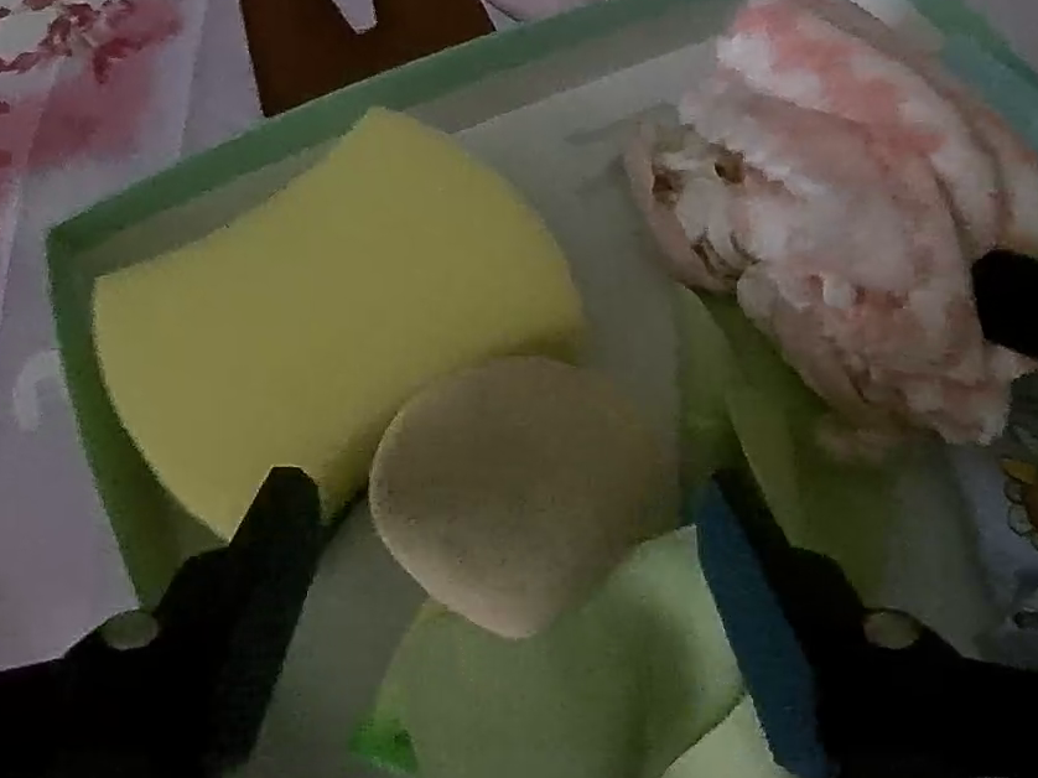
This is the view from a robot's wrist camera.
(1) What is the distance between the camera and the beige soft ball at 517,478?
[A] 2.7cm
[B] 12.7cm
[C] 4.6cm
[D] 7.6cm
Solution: [B]
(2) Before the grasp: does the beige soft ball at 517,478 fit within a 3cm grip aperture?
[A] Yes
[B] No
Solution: [B]
